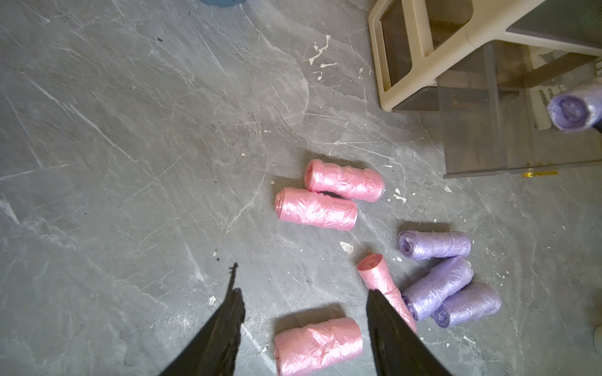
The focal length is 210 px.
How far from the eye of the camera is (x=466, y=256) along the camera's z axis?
1.125ft

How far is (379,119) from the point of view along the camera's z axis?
0.332 m

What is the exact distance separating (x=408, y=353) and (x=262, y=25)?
0.358 metres

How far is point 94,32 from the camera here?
0.237m

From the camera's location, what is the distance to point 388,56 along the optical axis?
0.309 m

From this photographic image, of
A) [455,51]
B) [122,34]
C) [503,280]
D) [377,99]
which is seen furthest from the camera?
[503,280]

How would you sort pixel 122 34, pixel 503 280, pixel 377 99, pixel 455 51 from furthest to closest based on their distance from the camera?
pixel 503 280 > pixel 377 99 > pixel 122 34 > pixel 455 51

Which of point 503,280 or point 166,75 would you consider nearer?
point 166,75

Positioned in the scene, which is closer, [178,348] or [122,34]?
[178,348]

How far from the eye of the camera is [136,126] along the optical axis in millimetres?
237

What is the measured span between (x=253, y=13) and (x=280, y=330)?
39.3cm

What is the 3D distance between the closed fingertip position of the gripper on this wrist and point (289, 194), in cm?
15.4

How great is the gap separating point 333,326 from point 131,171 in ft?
0.921

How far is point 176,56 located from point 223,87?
0.063 metres

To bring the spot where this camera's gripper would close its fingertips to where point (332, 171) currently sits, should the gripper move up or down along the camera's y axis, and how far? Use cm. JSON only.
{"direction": "up", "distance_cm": 6.3}

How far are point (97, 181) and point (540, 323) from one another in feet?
2.267

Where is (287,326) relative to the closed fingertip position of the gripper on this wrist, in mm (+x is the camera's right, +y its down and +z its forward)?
(-19, 112, 159)

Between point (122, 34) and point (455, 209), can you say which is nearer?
point (122, 34)

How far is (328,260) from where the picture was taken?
0.279 m

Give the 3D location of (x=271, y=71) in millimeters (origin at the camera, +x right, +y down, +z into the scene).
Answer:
(-43, -144, 291)

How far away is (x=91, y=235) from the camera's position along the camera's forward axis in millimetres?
214

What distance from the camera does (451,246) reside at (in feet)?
0.983

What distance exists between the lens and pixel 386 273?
0.871 ft

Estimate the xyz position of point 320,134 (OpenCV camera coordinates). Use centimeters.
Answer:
(2.5, -6.5, 30.0)

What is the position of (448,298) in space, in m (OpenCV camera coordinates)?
(0.206, 0.153, 0.298)

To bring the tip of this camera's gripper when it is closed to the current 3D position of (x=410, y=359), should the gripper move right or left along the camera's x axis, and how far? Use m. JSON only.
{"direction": "right", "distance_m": 0.031}

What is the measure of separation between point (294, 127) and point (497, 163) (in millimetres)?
220
